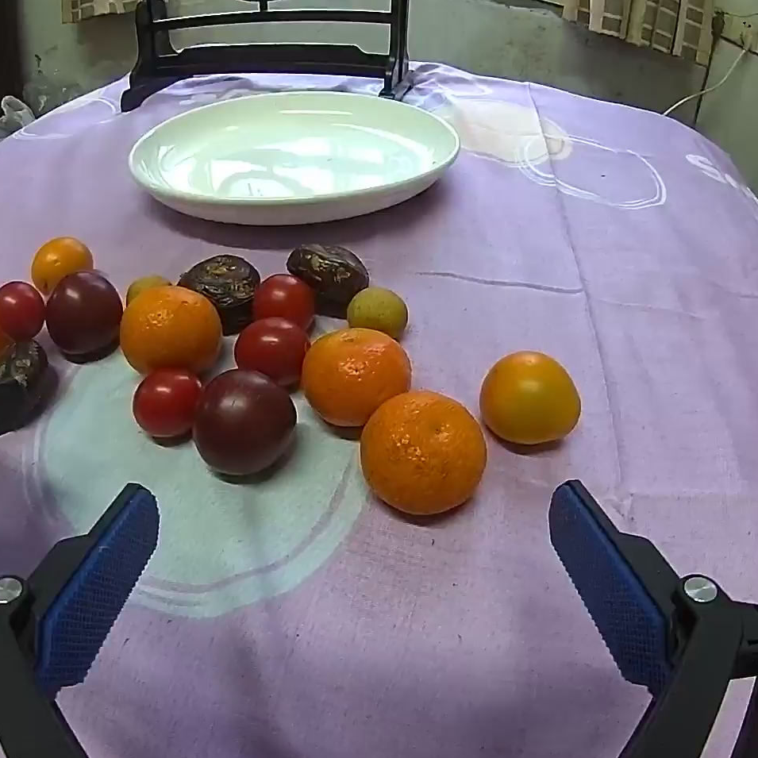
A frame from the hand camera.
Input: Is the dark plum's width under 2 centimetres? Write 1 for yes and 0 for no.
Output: 0
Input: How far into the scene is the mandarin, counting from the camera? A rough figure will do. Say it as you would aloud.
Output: fifteen centimetres
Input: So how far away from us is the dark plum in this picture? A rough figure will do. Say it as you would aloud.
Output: sixteen centimetres
